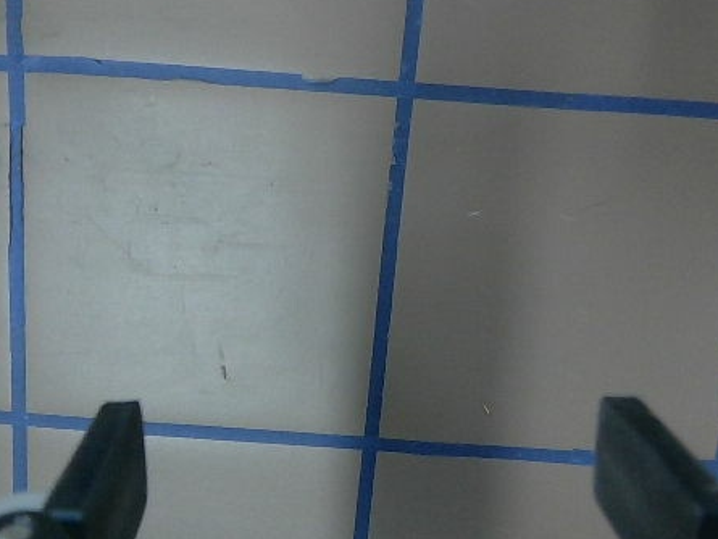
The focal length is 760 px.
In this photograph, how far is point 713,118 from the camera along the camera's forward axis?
0.469 meters

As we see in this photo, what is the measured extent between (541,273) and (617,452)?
0.361 metres

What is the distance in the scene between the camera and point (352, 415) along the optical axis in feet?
1.682

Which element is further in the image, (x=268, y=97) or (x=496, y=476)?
(x=496, y=476)

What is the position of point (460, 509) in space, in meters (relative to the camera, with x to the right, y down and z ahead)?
(0.070, 0.165, 0.535)

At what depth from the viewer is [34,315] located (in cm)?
48.4

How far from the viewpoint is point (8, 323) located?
48.4 centimetres

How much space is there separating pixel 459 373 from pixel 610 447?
1.208 ft

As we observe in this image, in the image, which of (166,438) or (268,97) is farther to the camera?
(166,438)

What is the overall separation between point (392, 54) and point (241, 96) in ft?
0.312

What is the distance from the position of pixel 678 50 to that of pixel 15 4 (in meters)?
0.397

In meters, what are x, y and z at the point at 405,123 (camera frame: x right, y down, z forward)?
(0.029, -0.090, 0.461)

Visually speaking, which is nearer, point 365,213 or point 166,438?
point 365,213

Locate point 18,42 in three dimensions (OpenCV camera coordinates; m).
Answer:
(-0.205, -0.136, 0.437)

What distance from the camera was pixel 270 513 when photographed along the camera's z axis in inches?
20.86

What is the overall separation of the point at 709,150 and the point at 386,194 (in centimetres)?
20.0

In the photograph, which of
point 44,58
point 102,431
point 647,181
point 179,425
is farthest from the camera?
point 179,425

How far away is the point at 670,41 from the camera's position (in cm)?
45.5

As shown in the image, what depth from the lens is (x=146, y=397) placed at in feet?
1.648

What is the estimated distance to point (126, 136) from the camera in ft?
1.493

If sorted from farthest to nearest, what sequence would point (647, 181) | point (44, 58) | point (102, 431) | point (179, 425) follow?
point (179, 425)
point (647, 181)
point (44, 58)
point (102, 431)

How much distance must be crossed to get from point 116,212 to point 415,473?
0.265 meters

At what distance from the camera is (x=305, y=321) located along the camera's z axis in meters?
0.493
